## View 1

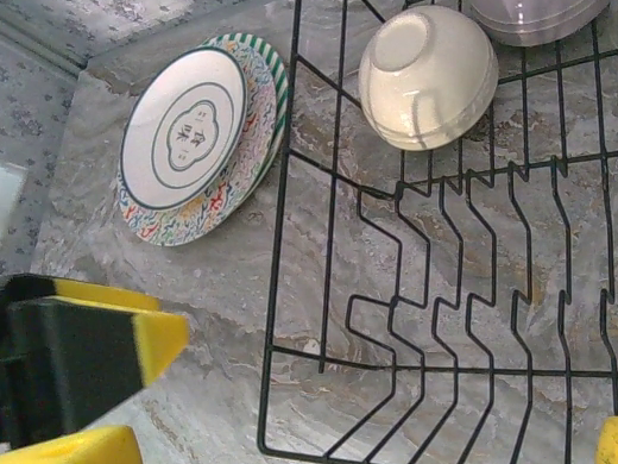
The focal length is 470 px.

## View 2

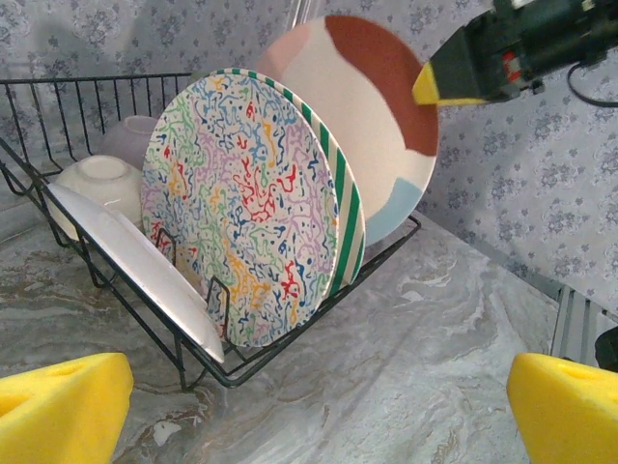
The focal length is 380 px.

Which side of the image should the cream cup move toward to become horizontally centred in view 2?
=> right
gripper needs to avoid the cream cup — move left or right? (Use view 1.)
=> left
